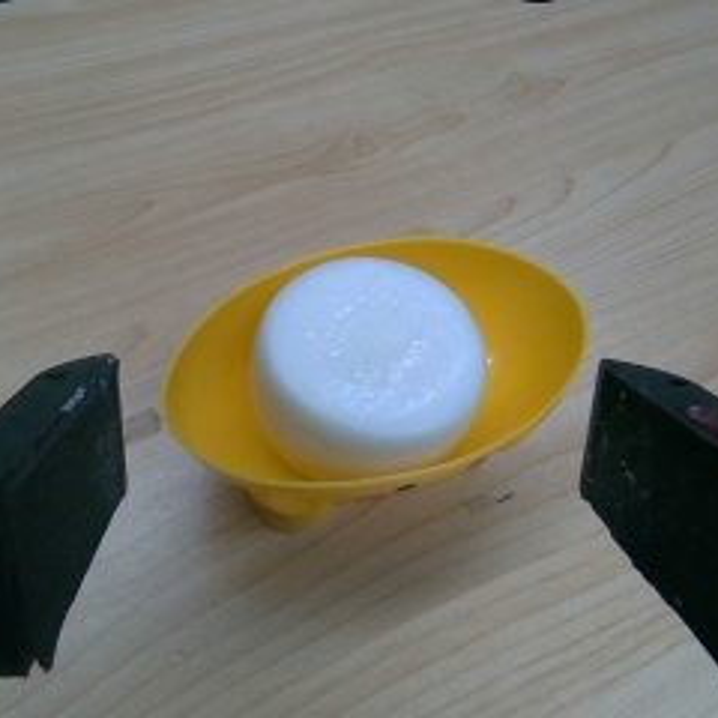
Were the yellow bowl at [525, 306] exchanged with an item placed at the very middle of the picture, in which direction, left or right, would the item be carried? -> right
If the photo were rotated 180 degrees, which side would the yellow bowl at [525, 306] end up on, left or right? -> left
